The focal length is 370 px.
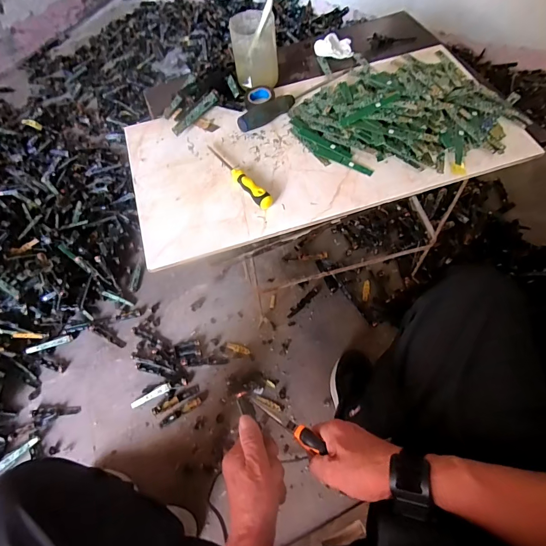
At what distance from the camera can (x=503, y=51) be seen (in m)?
1.10

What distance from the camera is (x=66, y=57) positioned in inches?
54.03

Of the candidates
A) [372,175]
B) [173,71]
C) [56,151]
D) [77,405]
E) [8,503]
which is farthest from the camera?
[173,71]

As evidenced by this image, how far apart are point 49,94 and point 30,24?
0.29 metres

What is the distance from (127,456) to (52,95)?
3.990 feet

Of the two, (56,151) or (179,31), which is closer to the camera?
(56,151)

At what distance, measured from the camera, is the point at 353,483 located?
13.88 inches

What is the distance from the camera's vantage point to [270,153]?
565mm

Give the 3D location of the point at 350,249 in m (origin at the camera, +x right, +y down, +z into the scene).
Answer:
(0.205, -0.063, 0.971)

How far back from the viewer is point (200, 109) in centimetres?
59.0

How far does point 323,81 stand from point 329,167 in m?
0.19

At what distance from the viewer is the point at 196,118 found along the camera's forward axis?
1.938 ft

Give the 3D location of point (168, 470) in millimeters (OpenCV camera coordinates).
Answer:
(-212, 400, 747)

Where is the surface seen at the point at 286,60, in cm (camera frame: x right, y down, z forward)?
(2.5, -39.4, 68.4)

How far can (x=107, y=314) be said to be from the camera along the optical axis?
0.92 m

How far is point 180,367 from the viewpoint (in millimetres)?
849

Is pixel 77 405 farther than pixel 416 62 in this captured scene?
Yes

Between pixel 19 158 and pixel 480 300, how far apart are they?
4.288 feet

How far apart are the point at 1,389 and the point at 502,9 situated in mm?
1627

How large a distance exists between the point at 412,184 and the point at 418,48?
30.3cm

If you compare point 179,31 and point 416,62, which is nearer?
point 416,62

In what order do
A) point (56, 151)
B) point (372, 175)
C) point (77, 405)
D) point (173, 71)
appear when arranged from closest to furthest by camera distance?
point (372, 175)
point (77, 405)
point (56, 151)
point (173, 71)

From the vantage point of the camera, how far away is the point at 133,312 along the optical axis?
919 millimetres
